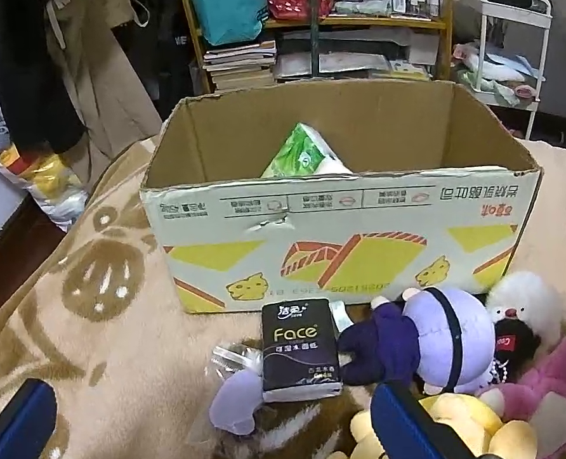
**Question:** Which lies at a shorter distance from the camera: the spot at pixel [518, 438] or the spot at pixel [84, 341]? Reply in plain English.
**Answer:** Of the spot at pixel [518, 438] and the spot at pixel [84, 341], the one in front from the camera's view is the spot at pixel [518, 438].

**Question:** What's the length of the vector from the spot at pixel [193, 116] to the spot at pixel [40, 188]? [inches] Reply in plain English.
**Answer:** The vector from the spot at pixel [193, 116] to the spot at pixel [40, 188] has a length of 34.0in.

**Question:** Would the spot at pixel [40, 188] be farther from the viewpoint than the spot at pixel [193, 116]?
**Answer:** yes

**Question:** From the viewpoint of this shot, is the spot at pixel [64, 331] under 30in away?
**Answer:** yes

**Question:** Tell me how far into the scene the spot at pixel [26, 414] sits, measured from the camera. [inches] Reply in plain English.
**Answer:** Seen from the camera, the spot at pixel [26, 414] lies at a depth of 2.8in.

